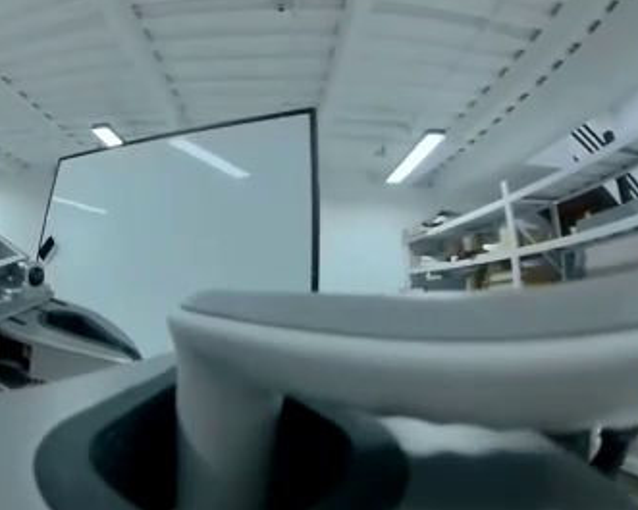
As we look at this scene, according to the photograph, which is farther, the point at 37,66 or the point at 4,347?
the point at 37,66

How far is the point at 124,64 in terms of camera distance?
65.64 inches

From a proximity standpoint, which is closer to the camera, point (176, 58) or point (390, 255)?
point (176, 58)

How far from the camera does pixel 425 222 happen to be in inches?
149.42

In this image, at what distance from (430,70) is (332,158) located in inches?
71.57

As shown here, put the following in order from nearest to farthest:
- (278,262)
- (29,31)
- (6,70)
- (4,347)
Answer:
(4,347), (278,262), (29,31), (6,70)

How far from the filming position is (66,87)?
1734 millimetres

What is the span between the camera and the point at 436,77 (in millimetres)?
2309

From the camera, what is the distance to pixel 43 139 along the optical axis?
248.1cm

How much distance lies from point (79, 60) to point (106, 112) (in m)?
0.845

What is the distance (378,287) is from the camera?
3.931 metres

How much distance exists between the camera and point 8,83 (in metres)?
1.401

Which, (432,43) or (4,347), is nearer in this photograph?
(4,347)

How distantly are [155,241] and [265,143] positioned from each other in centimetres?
47.1

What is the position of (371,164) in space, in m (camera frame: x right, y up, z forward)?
(0.767, 1.238, 4.062)

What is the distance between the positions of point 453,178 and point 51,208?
4.296 m

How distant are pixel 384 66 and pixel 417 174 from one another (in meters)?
2.060

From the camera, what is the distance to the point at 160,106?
6.863 ft

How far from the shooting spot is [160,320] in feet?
2.571

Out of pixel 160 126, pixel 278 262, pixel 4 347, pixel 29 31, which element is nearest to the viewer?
pixel 4 347

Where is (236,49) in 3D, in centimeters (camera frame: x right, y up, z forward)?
(-54.3, 155.1, 177.7)

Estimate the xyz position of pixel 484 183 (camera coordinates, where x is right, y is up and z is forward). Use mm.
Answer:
(2083, 789, 3531)

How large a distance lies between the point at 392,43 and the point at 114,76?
7.756ft
